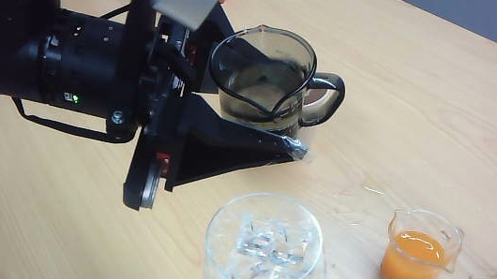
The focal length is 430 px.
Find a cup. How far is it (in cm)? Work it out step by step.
Pixel: (263, 67)
Endpoints: (210, 61), (342, 99)
Span in pixels = √((342 - 210)² + (99 - 61)²) = 137 px
Physical span ≈ 8.2 cm
Distance from the camera = focal length · physical span / span in pixels = 430 · 8.2 / 137 = 25.7 cm
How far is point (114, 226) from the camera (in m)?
0.51
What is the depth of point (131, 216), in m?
0.51
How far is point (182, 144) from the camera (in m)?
0.22
